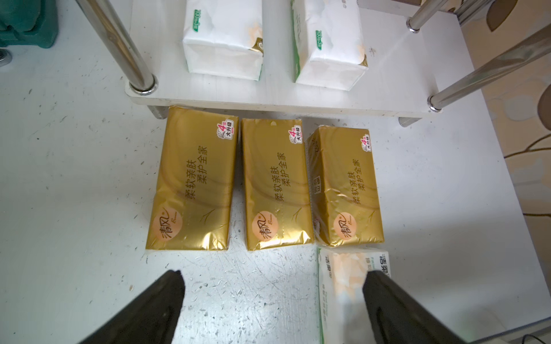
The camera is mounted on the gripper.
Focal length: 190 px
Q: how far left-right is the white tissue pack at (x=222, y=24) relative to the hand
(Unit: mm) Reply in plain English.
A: For the white tissue pack at (x=222, y=24): 56 mm to the left.
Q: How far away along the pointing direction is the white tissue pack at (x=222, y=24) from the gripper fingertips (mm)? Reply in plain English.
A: Close to 193 mm.
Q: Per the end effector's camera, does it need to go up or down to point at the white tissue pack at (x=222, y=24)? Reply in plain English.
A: Head up to aim at the white tissue pack at (x=222, y=24).
